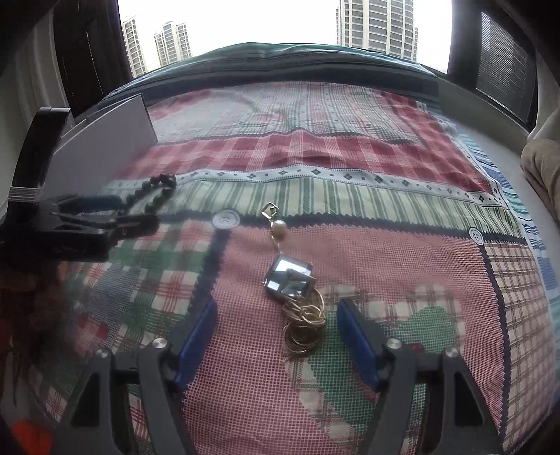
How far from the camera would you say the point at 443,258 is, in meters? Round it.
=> Roughly 0.14 m from the viewpoint.
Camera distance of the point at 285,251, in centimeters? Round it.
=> The depth is 15 cm.
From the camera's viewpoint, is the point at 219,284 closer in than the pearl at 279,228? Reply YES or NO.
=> YES.
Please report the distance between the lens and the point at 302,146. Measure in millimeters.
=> Estimated at 234 mm.
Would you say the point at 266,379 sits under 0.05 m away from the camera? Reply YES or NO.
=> NO.
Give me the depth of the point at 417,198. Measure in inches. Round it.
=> 7 in or so.
